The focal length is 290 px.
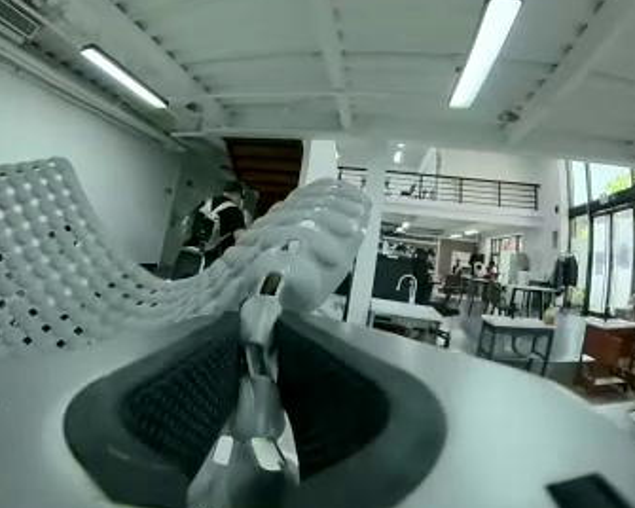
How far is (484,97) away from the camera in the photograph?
7.935 ft

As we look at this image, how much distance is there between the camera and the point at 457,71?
6.785 feet

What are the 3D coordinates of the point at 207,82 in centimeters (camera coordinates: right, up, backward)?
(-118.0, 185.9, -259.0)

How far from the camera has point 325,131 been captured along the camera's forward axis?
3.19 metres

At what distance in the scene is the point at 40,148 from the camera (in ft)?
7.02

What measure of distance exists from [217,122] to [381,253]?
268.1 cm

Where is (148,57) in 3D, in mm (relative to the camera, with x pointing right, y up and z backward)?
(-1523, 1750, -1898)

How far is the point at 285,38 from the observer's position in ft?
6.08

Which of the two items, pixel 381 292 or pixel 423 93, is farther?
pixel 381 292

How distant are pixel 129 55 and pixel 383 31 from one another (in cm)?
242.0

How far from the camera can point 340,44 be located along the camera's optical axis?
188.8 centimetres

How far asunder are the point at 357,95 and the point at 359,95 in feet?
0.07

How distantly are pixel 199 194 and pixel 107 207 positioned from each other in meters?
1.60

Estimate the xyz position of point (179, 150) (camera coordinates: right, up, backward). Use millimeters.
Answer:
(-2238, 1615, -4063)

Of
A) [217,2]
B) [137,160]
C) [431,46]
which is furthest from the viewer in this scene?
[137,160]

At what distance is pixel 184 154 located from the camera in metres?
4.52

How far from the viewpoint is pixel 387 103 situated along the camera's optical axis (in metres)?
2.78

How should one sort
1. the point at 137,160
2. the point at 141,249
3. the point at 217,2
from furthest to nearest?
the point at 141,249
the point at 137,160
the point at 217,2

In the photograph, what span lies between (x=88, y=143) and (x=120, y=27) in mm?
1938

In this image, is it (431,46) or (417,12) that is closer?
(417,12)

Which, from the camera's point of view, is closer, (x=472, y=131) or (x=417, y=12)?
(x=417, y=12)

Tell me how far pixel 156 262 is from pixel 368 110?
427.8 centimetres

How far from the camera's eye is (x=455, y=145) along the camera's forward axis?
3.04m
